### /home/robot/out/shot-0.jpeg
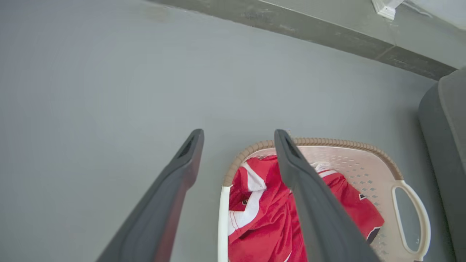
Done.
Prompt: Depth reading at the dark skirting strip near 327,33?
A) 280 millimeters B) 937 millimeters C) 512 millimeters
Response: C

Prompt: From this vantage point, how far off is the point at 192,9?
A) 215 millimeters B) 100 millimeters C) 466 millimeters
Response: C

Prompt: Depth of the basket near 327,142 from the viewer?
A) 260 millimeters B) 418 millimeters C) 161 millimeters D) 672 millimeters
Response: A

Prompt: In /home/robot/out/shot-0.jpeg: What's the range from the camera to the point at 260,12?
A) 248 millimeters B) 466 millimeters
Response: B

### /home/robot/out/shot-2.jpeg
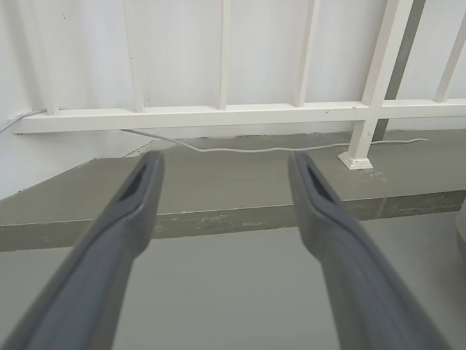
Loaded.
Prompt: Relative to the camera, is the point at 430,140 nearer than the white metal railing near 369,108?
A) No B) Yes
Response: A

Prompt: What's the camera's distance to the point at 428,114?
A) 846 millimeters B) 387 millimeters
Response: A

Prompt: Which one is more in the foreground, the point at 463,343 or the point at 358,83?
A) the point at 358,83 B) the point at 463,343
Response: B

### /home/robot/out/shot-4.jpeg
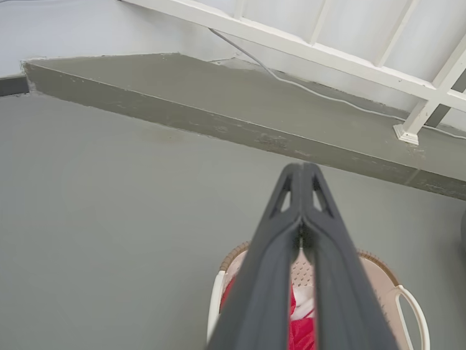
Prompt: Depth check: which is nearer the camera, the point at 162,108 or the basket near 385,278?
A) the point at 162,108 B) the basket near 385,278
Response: B

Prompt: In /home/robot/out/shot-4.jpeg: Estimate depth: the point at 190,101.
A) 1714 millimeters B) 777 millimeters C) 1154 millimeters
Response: B

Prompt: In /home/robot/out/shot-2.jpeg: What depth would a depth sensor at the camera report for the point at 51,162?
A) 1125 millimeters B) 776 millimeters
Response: B

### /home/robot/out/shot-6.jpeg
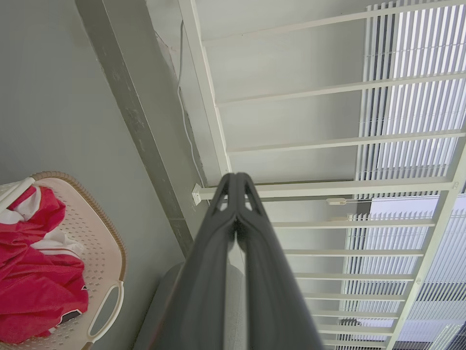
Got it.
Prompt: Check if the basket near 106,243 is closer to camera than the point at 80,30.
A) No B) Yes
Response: B

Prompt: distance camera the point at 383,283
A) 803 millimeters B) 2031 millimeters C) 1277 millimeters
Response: C

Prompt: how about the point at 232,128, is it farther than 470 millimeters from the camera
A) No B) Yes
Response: B

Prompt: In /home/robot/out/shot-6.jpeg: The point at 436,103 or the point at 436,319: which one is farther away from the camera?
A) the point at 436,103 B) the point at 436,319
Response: B

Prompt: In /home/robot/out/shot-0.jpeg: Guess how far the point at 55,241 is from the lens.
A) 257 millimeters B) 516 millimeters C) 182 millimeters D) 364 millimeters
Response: A

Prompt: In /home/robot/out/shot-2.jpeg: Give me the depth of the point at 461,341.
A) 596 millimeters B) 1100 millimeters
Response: A

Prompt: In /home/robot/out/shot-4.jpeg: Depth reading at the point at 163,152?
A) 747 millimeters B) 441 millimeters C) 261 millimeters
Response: A

